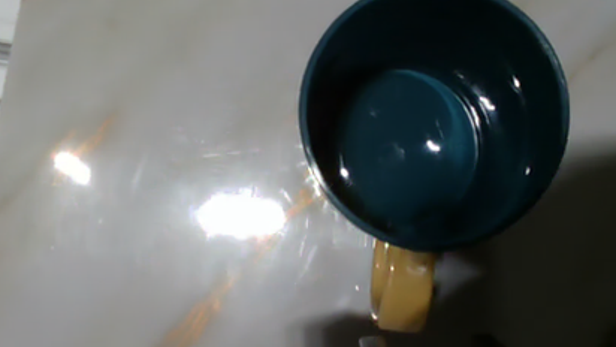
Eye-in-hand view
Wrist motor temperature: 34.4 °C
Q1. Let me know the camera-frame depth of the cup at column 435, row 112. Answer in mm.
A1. approximately 306 mm

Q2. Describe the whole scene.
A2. A mug with a glossy dark teal interior and a yellow handle sits on a pale, marbled surface with orange-brown veins. Bright light reflects off the surface to the left of the mug, and there is shadow to its lower right.

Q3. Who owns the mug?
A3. Can't tell from the photo.

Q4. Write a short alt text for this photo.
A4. A mug with a dark teal inside and a yellow handle, seen from above on a shiny marbled surface.

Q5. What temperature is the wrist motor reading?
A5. The wrist motor temperature reads 34.4 °C.

